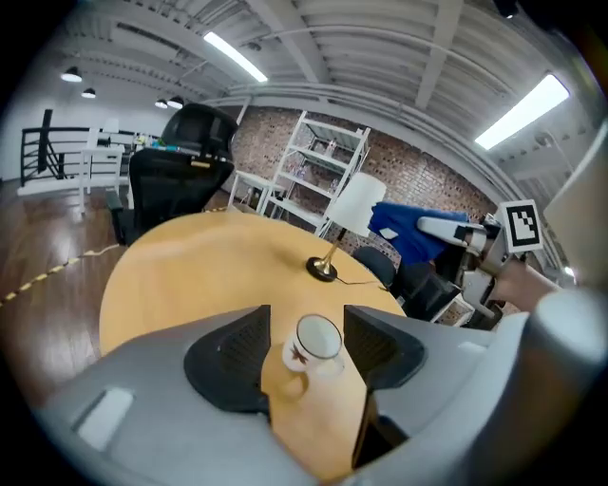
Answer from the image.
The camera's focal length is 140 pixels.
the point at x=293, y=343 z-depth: 185 mm
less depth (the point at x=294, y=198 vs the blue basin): Blue basin not visible
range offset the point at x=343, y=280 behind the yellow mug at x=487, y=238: No yellow mug in this image
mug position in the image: x=317, y=340
